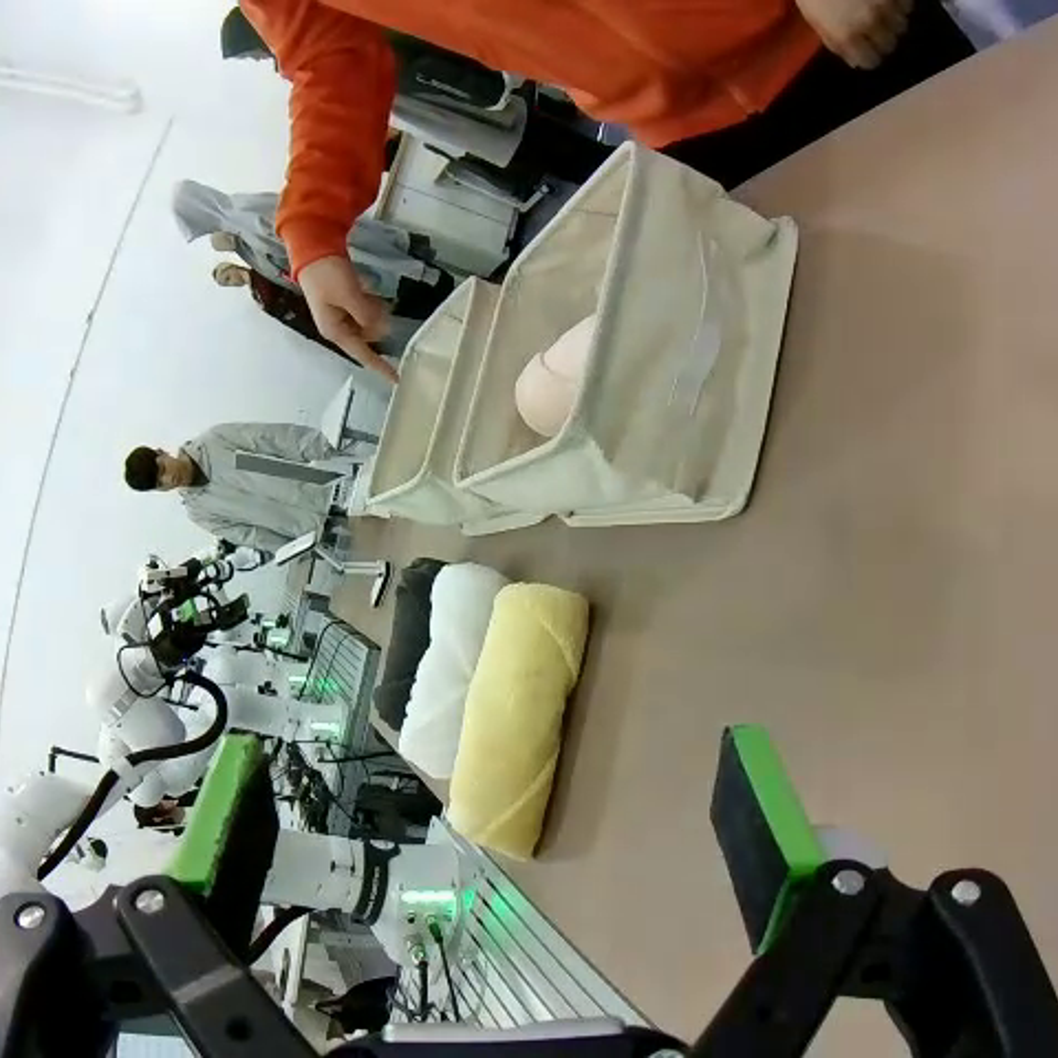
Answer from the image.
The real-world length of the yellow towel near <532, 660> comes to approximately 21 cm.
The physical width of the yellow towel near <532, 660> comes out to 8 cm.
